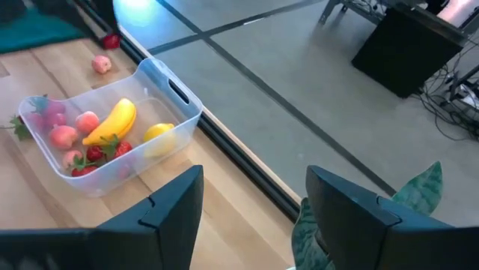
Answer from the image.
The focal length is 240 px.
How far ahead, along the approach direction, is the round pink fruit seen at <69, 157> from the gripper fingers?
=> 192 mm
Say whether the arm needs to shift left or right to align with the small pink fruit seen at <87, 121>.
=> left
Could you work out how far sideways the hand must move to line up with the round pink fruit seen at <69, 157>?
=> left 237 mm
Left or right: where is the banana seen at <117, 124> relative to the jaws?
=> left
